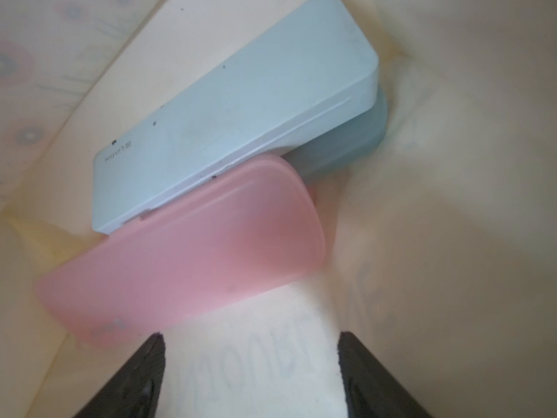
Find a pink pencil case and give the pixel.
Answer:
[191, 252]

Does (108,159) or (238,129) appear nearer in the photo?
(238,129)

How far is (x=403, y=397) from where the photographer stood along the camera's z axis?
2.67 inches

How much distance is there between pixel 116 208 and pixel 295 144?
12.0 cm

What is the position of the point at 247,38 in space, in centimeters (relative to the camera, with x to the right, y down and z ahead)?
(-2.0, -9.8, 14.7)

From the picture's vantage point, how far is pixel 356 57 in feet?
0.369

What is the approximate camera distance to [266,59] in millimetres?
129

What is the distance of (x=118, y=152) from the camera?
0.158m

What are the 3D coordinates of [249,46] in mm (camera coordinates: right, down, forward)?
(-17, -85, 134)

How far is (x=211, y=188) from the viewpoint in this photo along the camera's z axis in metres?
0.131

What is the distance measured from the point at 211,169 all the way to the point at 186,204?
0.079 ft

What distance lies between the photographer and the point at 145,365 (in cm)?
7.4

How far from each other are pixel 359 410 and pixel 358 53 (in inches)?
5.17

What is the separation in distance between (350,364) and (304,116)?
0.099 meters

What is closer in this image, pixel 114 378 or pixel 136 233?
pixel 114 378

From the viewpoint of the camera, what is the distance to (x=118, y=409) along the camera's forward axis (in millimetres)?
59

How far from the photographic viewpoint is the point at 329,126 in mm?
129

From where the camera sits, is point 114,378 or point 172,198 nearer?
point 114,378
